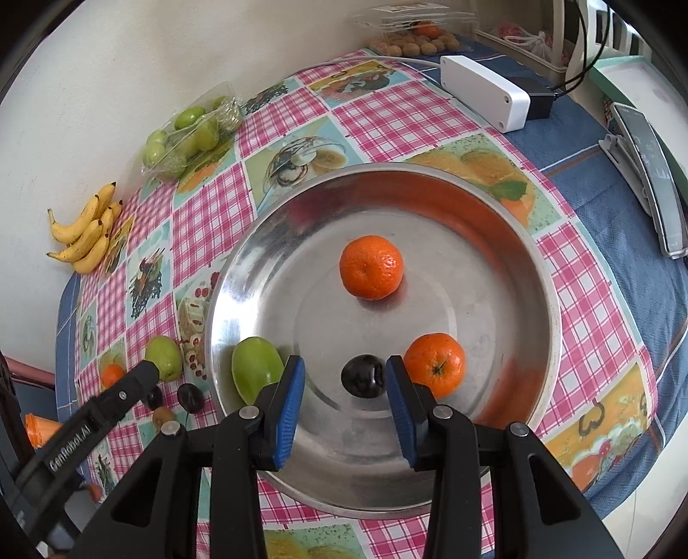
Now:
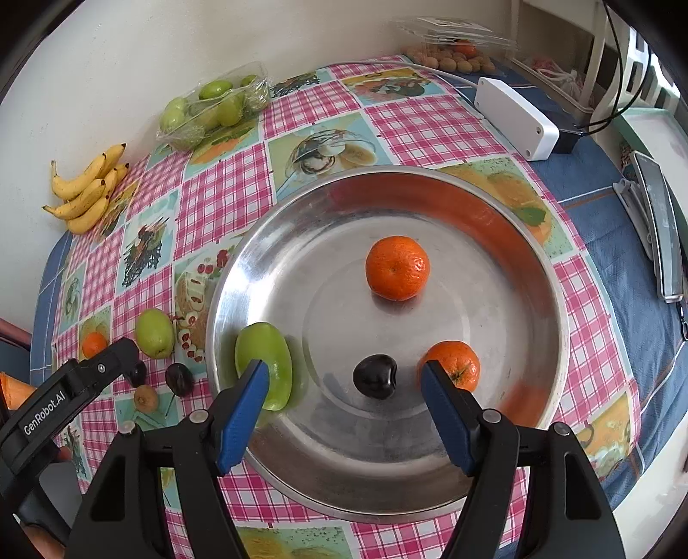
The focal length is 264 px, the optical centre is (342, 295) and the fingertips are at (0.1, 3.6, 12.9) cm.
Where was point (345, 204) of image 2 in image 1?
[319, 211]
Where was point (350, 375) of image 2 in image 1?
[338, 377]
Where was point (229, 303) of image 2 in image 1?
[223, 323]
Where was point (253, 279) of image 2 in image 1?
[242, 296]
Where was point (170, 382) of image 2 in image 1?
[182, 401]
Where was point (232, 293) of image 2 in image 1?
[224, 313]
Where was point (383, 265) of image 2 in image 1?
[353, 268]
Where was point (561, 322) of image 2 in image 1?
[549, 299]
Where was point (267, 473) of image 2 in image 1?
[271, 477]
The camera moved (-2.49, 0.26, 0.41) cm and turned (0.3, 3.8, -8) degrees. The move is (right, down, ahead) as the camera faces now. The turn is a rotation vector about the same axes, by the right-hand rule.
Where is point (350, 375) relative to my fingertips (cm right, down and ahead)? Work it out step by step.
In image 1: (338, 377)
Lens distortion: small
With the camera's turn undone = (338, 377) rotated by (-0.3, -3.8, 8) degrees = (309, 376)
Disparity in x = 309 - 350 = -41 px
Pixels from centre = 309 - 342 = -33 px
Depth = (focal length * move right - pixels from centre * move ahead) / disparity = (264 * (-2.49) - (-33) * 0.41) / (-41) = (-657.36 - (-13.53)) / (-41) = -643.83 / (-41) = 15.7 cm
Right of the camera = (x - centre x) * depth / focal length = (350 - 342) * 15.7 / 264 = 0.5 cm
Down from the camera = (y - centre y) * depth / focal length = (375 - 295) * 15.7 / 264 = 4.8 cm
Offset = (right, down, depth) - fingertips = (0.5, 4.8, 15.7) - (0.1, 3.6, 12.9) = (0.4, 1.2, 2.8) cm
Between the fingers? no
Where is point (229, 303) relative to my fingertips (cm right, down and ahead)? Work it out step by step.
In image 1: (223, 323)
Lens distortion: too large to triangulate
Depth by eye ~ 17.1 cm
Right of the camera ~ -7.8 cm
Down from the camera ~ 0.6 cm
Offset = (right, down, depth) - fingertips = (-7.8, 0.6, 17.1) - (0.1, 3.6, 12.9) = (-7.9, -3.0, 4.2) cm
Between the fingers? no
